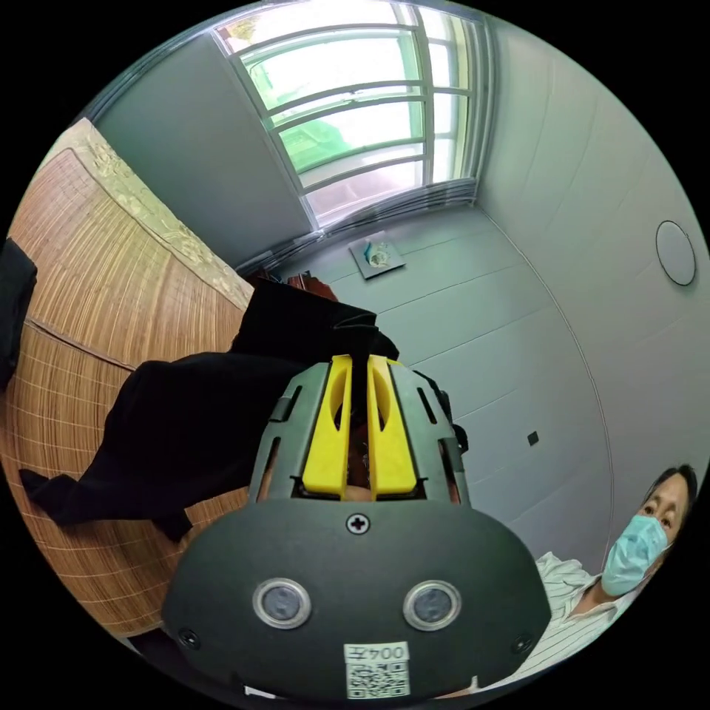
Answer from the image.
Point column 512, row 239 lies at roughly 213.0 centimeters from the camera.
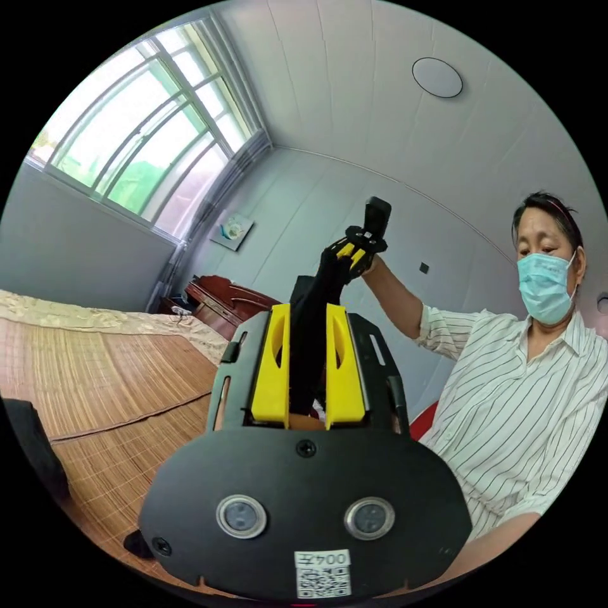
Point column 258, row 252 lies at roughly 229.5 centimeters from the camera.
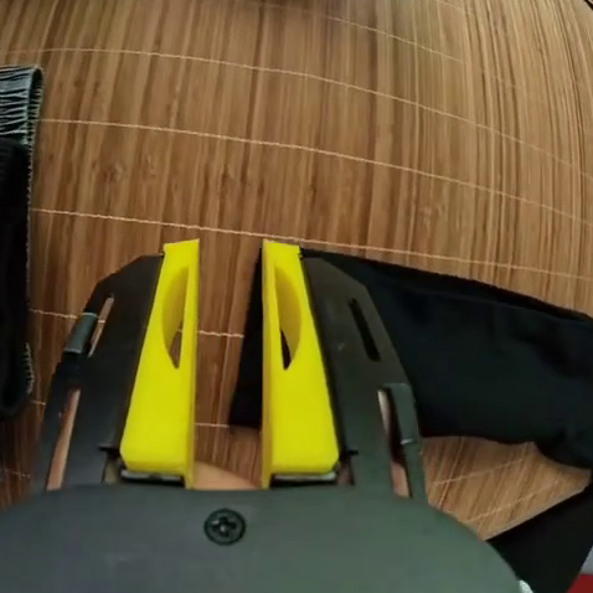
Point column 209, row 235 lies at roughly 24.5 centimeters from the camera.
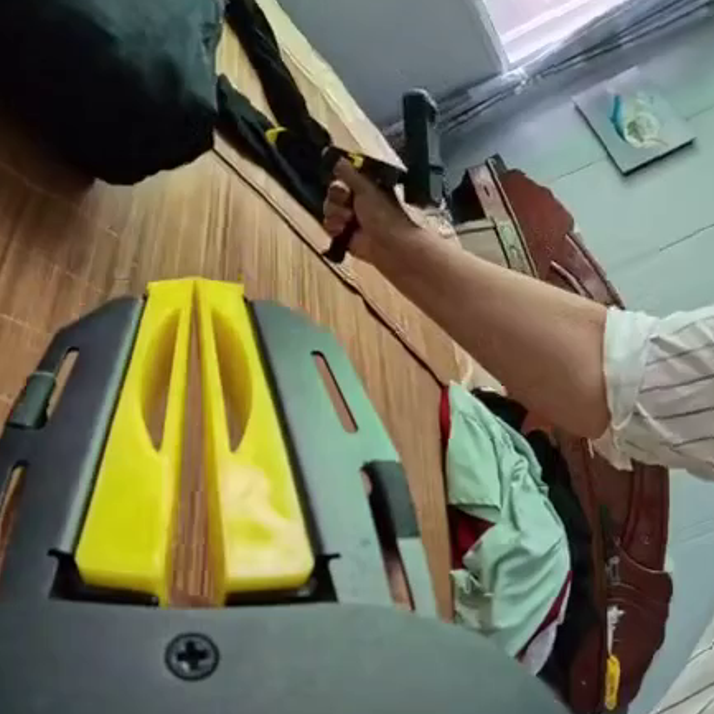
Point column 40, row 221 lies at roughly 31.4 centimeters from the camera.
